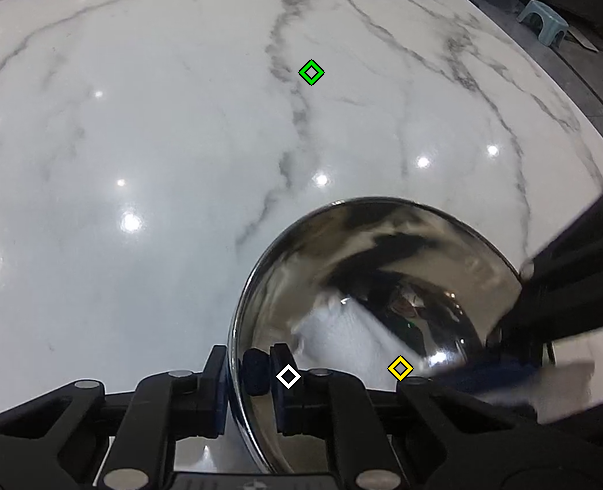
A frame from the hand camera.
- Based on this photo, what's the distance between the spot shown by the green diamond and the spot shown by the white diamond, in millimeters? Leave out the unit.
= 266
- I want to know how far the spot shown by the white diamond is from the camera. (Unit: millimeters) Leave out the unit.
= 105
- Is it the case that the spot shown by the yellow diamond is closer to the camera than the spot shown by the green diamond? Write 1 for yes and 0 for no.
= 1
